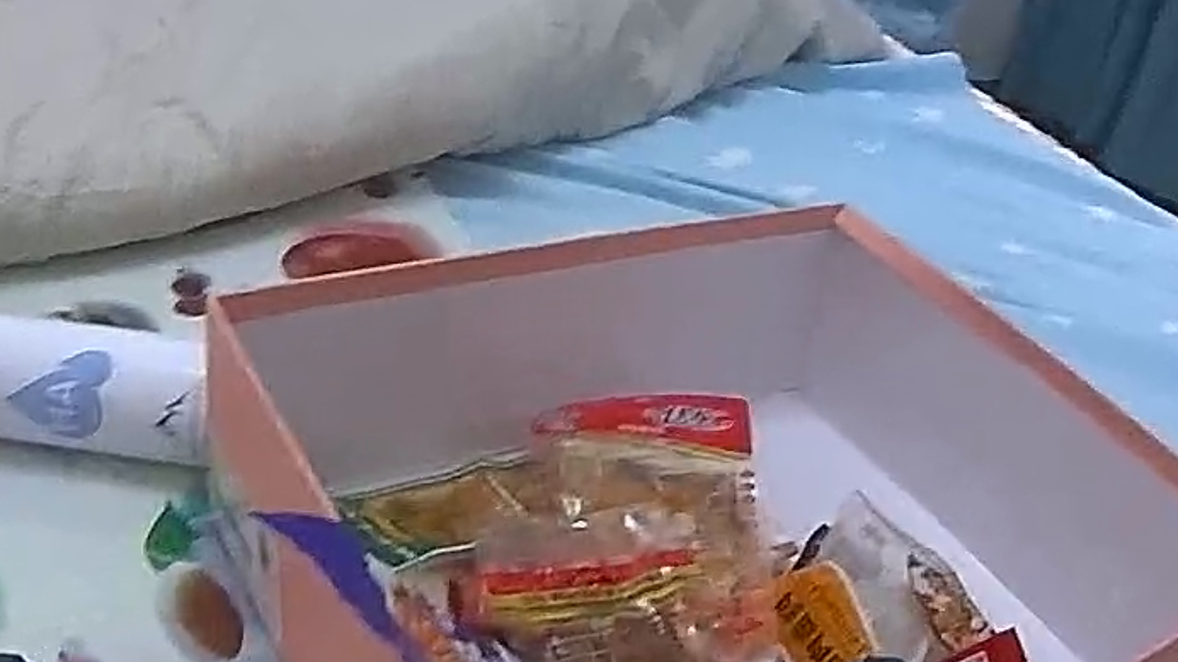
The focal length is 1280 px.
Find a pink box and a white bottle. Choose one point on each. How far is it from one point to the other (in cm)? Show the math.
Pink box: at (877, 376), depth ≈ 62.7 cm
White bottle: at (7, 376), depth ≈ 56.2 cm
Difference across the image ≈ 42.2 cm
Depth difference = 62.7 - 56.2 = 6.5 cm
Distance = sqrt(difference across the image^2 + depth difference^2) = sqrt(42.2^2 + 6.5^2) = 42.7 cm
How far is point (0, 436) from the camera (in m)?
0.586
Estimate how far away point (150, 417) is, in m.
0.561
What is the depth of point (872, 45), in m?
1.117
